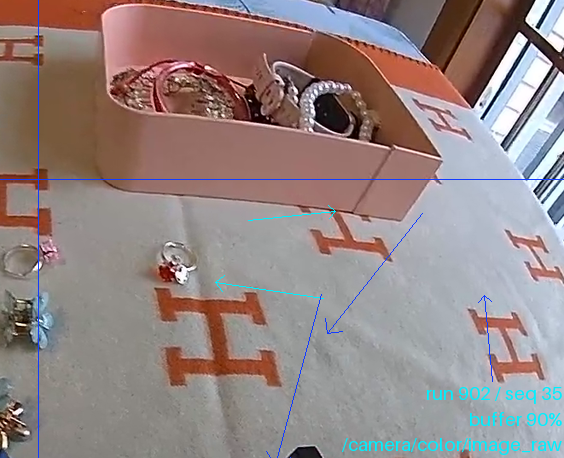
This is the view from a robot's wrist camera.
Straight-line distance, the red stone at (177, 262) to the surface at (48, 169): 8.3 cm.
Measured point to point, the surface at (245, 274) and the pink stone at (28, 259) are 9.5 cm apart.
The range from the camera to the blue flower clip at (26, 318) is 16.6 cm.
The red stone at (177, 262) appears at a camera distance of 21.6 cm.
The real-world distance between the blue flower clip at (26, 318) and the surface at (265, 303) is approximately 10.2 cm.
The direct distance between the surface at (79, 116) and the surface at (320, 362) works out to 18.3 cm.
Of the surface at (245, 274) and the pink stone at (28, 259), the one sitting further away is the surface at (245, 274).
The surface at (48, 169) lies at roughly 23.5 cm from the camera.
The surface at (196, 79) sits 31.0 cm from the camera.
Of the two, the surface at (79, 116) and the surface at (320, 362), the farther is the surface at (79, 116).
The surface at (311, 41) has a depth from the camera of 35.2 cm.
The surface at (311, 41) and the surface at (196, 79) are 9.4 cm apart.
